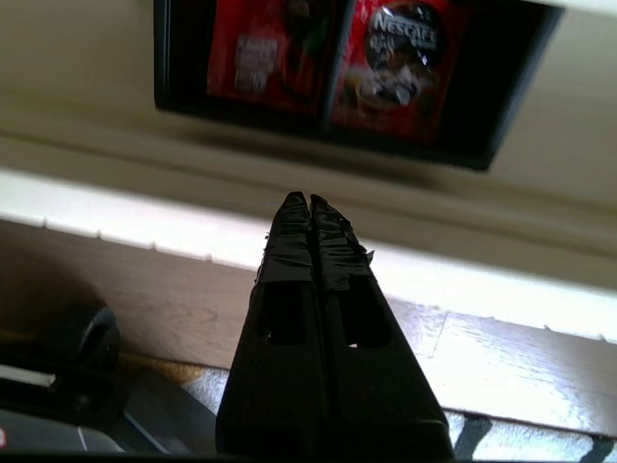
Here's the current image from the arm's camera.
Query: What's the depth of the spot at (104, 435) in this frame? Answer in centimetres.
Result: ~38.7 centimetres.
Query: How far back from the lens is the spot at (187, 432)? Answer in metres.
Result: ~0.482 metres.
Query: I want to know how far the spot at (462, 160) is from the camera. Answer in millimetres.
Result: ~213 millimetres.
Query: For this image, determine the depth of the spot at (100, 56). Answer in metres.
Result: ~0.228 metres.
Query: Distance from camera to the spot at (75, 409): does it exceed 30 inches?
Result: No.
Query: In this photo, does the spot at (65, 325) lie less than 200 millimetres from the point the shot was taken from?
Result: No.
